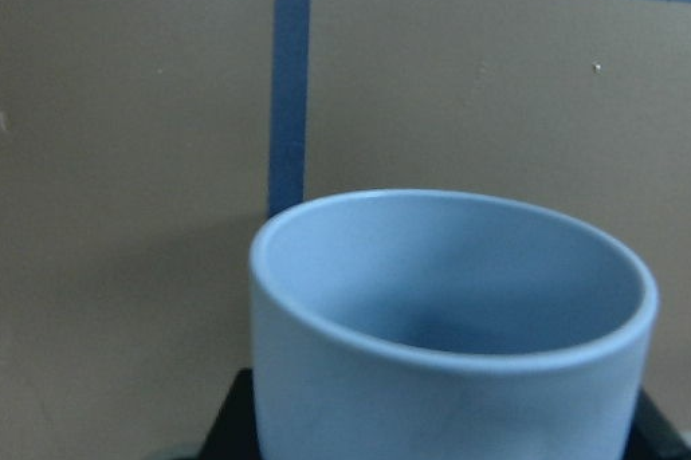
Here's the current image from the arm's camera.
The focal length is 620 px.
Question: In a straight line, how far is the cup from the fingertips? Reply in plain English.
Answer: Approximately 0.7 inches.

